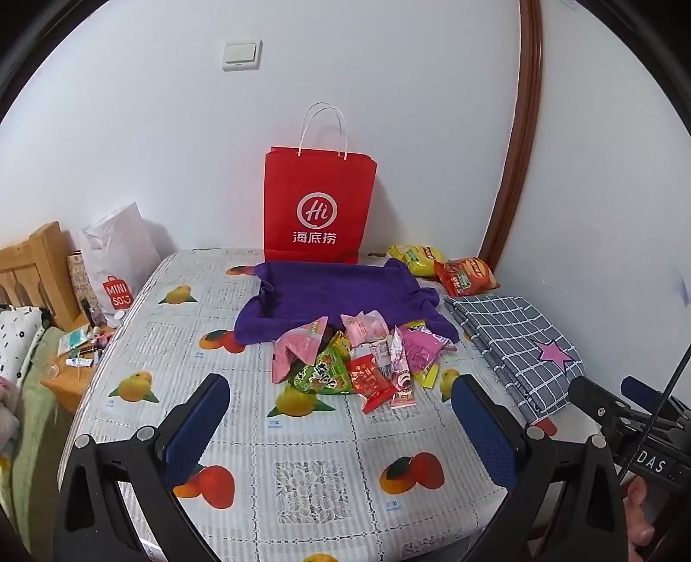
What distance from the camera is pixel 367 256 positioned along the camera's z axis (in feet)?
2.415

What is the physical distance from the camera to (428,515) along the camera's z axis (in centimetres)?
21.0

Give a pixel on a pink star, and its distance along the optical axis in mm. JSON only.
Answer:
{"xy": [554, 354], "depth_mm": 417}

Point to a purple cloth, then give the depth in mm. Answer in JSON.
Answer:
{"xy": [337, 298], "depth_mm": 541}

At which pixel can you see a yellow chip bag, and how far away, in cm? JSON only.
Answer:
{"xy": [412, 259], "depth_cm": 64.8}

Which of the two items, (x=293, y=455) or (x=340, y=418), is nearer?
(x=293, y=455)

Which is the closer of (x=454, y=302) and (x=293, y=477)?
(x=293, y=477)

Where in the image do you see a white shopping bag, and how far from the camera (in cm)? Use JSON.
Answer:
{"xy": [116, 263], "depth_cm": 46.3}

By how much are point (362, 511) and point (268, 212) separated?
0.540 meters

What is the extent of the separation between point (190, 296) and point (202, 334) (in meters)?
0.123

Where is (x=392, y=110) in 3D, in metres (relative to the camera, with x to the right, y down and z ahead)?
(0.128, -0.467, 0.523)

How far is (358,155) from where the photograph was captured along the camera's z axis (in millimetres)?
567

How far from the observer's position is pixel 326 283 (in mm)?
575

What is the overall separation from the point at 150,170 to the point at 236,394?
0.607 m

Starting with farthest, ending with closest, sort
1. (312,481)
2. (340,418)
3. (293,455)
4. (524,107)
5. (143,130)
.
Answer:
(524,107)
(143,130)
(340,418)
(293,455)
(312,481)

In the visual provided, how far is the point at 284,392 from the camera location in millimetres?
341

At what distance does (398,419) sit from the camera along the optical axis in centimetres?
32.1

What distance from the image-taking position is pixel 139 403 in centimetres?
26.8

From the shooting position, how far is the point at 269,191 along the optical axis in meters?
0.491

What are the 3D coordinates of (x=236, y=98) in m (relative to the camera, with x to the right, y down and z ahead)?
(-0.241, -0.467, 0.445)

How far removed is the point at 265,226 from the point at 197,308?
0.742 ft

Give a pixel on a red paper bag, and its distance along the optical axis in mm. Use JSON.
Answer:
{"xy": [317, 207], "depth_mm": 530}
